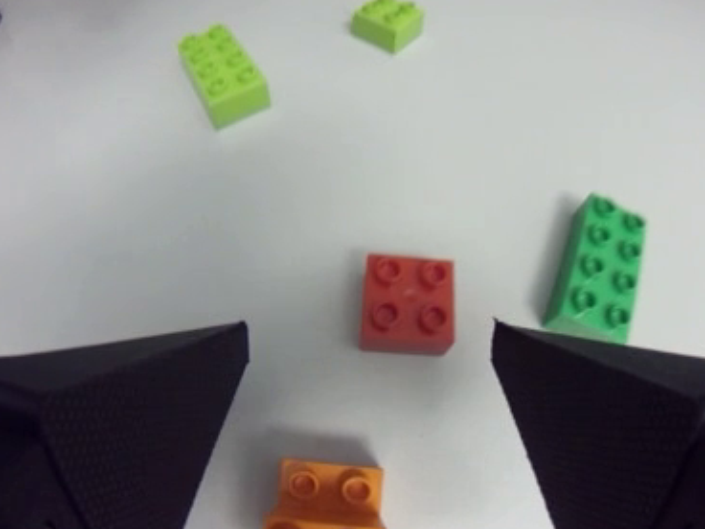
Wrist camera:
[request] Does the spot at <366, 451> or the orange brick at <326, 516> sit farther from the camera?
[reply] spot at <366, 451>
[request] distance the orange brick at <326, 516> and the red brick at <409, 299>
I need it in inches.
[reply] 3.0
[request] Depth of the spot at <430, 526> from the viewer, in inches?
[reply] 5.2
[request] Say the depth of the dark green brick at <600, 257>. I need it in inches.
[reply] 6.0
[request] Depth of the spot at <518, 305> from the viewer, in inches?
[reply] 6.6
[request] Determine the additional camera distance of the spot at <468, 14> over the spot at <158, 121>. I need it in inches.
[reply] 2.0
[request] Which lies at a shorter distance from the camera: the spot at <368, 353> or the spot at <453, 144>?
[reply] spot at <368, 353>
